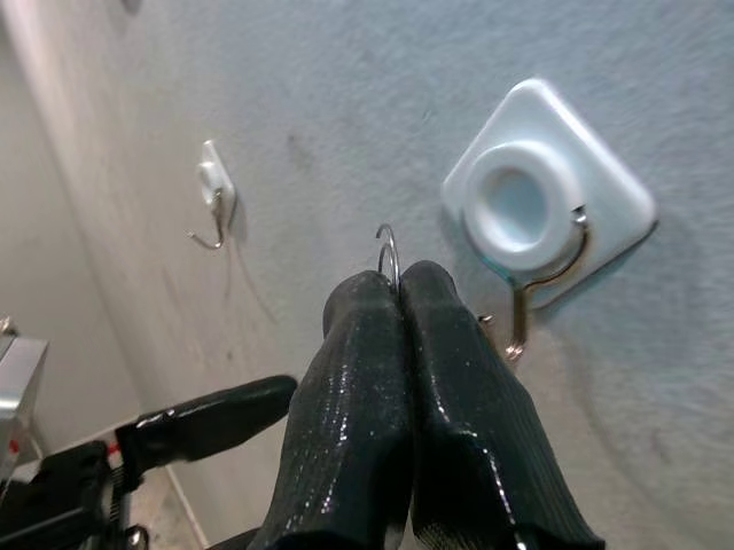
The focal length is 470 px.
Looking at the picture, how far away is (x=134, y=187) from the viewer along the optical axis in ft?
1.726

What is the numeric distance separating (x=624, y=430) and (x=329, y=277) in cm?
13.4

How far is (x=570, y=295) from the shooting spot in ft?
0.377

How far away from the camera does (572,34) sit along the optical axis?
3.74 inches

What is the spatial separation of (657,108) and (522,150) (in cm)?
2.7

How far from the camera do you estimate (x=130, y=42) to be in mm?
368

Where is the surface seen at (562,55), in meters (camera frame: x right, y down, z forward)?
(0.042, -0.045, 0.098)

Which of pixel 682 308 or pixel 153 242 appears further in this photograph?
pixel 153 242

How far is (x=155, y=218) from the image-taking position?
0.483 metres

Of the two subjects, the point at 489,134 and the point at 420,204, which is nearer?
the point at 489,134

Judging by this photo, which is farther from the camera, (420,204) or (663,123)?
(420,204)

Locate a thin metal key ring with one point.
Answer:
(388, 246)

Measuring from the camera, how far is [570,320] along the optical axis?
117 millimetres

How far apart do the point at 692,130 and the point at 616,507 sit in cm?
9.8

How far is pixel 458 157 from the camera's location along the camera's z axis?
13.0 centimetres

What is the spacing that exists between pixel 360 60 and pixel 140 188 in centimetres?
42.9

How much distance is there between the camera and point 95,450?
188 mm

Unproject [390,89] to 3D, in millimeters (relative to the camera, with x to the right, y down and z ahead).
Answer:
(8, -55, 144)
